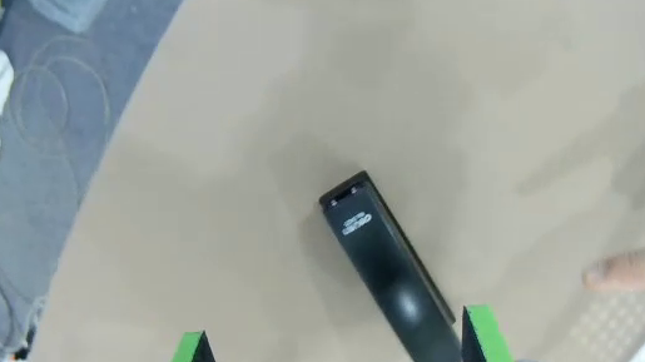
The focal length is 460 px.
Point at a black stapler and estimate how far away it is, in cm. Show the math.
Pixel: (388, 273)
Opposite edges: (369, 293), (419, 262)
Span in pixels = √((419 - 369)² + (293 - 262)²) = 59 px
Physical span ≈ 3.1 cm
Distance = focal length × physical span / span in pixels = 460 × 3.1 / 59 = 24.2 cm
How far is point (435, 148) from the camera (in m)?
0.258
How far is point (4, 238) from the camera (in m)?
1.250
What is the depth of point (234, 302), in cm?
29.4
